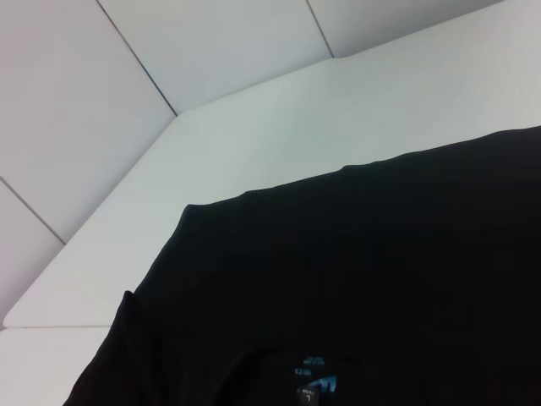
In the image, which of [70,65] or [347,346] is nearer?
[347,346]

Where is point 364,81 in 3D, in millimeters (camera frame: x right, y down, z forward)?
(138, -190, 793)

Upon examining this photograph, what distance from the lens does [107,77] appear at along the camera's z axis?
1014 mm

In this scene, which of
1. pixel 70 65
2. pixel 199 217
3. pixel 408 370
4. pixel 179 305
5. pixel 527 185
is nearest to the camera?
pixel 408 370

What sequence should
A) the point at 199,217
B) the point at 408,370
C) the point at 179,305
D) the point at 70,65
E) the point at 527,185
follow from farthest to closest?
the point at 70,65, the point at 199,217, the point at 179,305, the point at 527,185, the point at 408,370

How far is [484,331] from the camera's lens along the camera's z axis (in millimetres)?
356

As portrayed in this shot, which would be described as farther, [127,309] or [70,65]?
[70,65]

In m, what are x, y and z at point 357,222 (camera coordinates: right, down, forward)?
(0.083, 0.019, 0.523)

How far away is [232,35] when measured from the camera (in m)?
0.970

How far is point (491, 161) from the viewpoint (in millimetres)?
493

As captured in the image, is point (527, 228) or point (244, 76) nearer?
point (527, 228)

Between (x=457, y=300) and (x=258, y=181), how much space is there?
37.8 cm

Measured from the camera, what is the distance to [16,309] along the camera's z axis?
2.609 ft

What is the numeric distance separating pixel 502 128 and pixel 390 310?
24.3 centimetres

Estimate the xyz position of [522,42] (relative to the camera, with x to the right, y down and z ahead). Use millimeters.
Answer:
(308, -202, 645)

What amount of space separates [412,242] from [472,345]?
0.410 feet

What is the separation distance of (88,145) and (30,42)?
200 millimetres

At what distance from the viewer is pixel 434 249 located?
439 millimetres

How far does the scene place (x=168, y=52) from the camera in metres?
1.039

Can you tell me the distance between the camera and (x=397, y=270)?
44.2cm

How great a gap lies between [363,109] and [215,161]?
0.265 metres

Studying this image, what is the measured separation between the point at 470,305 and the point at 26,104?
2.628 feet

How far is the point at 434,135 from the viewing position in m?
0.581
